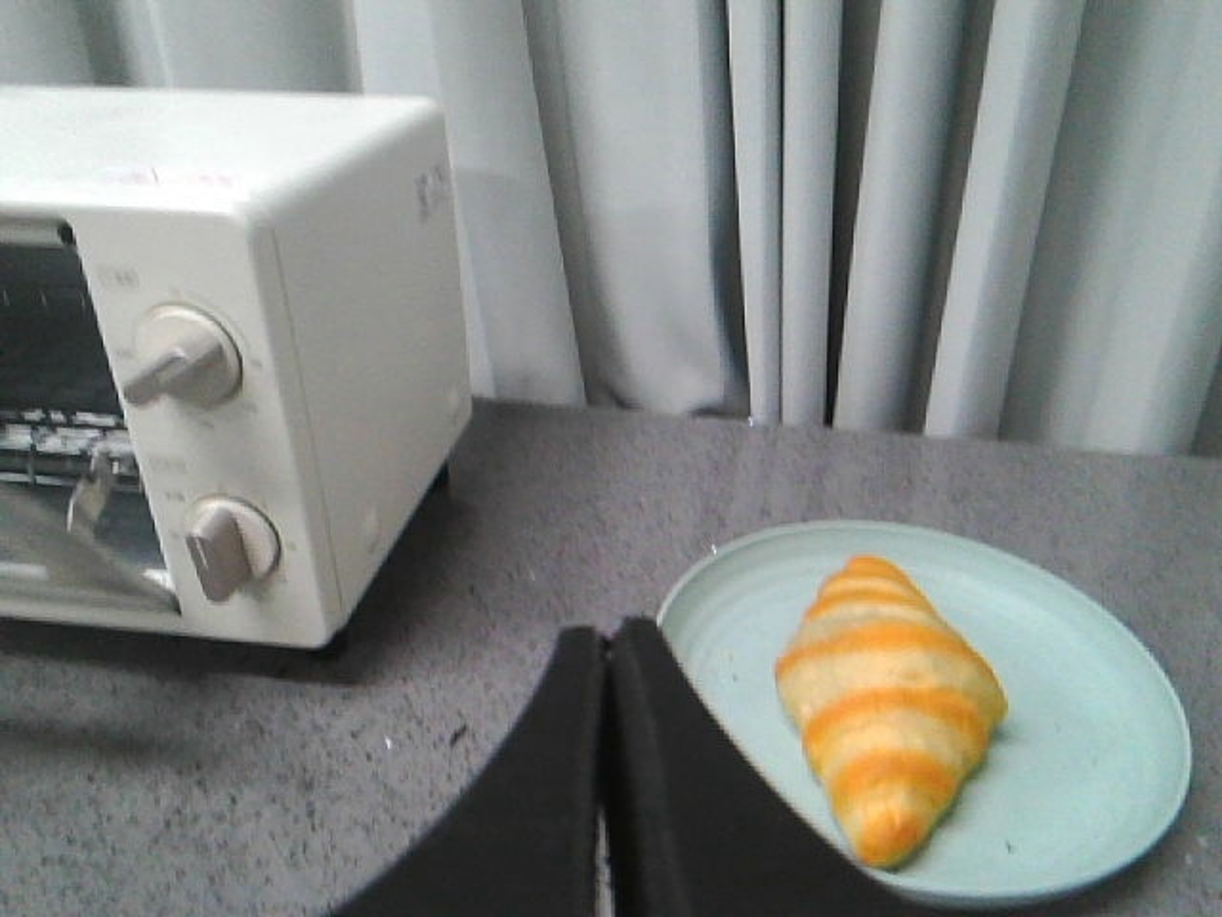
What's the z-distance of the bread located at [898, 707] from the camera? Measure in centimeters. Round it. 33
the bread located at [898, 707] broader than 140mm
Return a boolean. false
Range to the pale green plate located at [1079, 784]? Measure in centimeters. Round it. 35
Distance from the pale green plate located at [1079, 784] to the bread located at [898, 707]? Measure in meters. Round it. 0.08
